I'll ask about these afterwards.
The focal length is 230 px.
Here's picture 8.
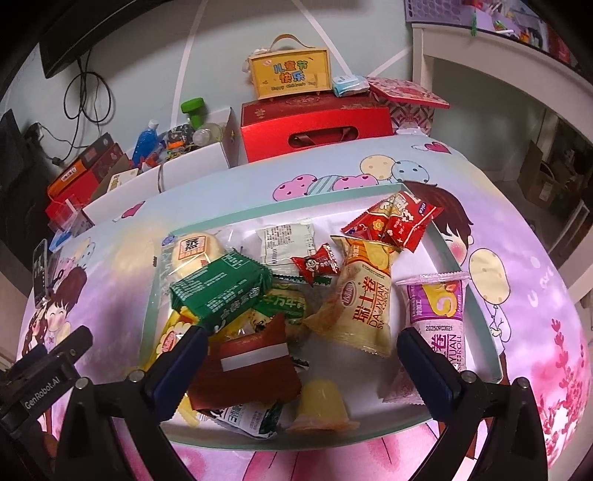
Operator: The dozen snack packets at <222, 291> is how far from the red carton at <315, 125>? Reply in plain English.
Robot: Measured point to point, the red carton at <315, 125> and the dozen snack packets at <222, 291> are 15.9 inches apart.
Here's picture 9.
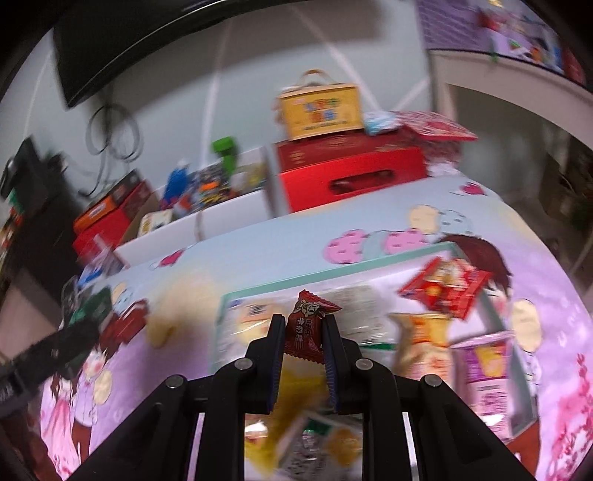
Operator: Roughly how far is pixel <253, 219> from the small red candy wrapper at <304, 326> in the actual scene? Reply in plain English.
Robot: distance from pixel <253, 219> to the small red candy wrapper at <304, 326> is roughly 13.7 inches
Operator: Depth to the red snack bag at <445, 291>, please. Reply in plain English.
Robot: Along the camera's viewing axis, the red snack bag at <445, 291> is 7.2 inches out.
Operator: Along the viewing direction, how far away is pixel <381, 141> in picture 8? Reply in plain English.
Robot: Looking through the camera, pixel <381, 141> in picture 8 is about 13.8 inches away.
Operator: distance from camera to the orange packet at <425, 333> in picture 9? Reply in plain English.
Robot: Along the camera's viewing axis, the orange packet at <425, 333> in picture 9 is 6.3 inches out.
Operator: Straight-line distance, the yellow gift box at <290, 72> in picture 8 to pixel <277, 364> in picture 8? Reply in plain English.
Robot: Between the yellow gift box at <290, 72> in picture 8 and pixel <277, 364> in picture 8, the distance is 24.2 inches.
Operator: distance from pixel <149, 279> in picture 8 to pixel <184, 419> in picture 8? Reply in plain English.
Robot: From pixel <149, 279> in picture 8 to pixel <184, 419> in picture 8 it is 7.0 inches.
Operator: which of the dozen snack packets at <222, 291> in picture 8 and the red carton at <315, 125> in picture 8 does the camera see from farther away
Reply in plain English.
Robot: Of the dozen snack packets at <222, 291> in picture 8 and the red carton at <315, 125> in picture 8, the one farther from the camera is the red carton.
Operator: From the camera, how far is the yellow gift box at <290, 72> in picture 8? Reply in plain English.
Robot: The distance from the camera to the yellow gift box at <290, 72> in picture 8 is 16.8 inches.
